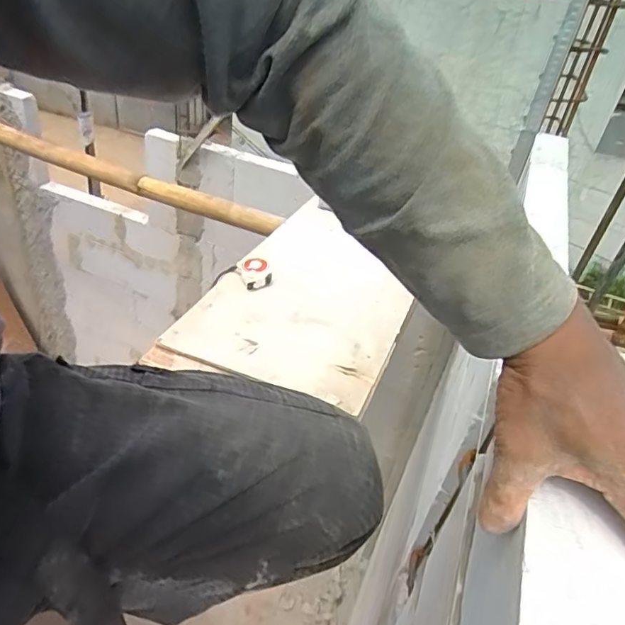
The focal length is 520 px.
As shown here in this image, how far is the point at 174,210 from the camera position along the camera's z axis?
2.45m

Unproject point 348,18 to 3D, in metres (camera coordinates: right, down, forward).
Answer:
(0.017, -0.134, 0.238)

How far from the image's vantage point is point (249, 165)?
2.17 metres

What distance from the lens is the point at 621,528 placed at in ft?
0.86

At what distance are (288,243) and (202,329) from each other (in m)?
0.59

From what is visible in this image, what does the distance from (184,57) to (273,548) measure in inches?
12.17

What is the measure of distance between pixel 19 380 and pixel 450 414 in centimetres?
166.0

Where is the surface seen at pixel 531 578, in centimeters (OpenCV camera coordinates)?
(10.1, 12.2, 24.1)

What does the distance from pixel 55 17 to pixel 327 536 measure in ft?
1.11

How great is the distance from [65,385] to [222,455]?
0.13 metres

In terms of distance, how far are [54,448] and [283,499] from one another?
0.541 ft

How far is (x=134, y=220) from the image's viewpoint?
8.589ft

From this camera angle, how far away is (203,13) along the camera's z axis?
21.2 centimetres

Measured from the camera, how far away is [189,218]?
2420 mm

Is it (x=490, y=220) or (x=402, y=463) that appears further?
(x=402, y=463)

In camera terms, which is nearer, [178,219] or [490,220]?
[490,220]

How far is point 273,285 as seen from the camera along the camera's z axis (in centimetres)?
111.8

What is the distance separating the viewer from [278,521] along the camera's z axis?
14.15 inches

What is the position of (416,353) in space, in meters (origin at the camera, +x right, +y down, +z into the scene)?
(0.437, 0.172, 2.203)

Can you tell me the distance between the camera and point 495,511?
27.5 centimetres

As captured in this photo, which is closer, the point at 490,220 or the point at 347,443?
the point at 490,220

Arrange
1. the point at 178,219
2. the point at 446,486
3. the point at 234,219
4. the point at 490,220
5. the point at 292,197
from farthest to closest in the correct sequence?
the point at 178,219, the point at 292,197, the point at 234,219, the point at 446,486, the point at 490,220

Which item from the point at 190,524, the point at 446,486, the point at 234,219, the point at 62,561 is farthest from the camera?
the point at 234,219
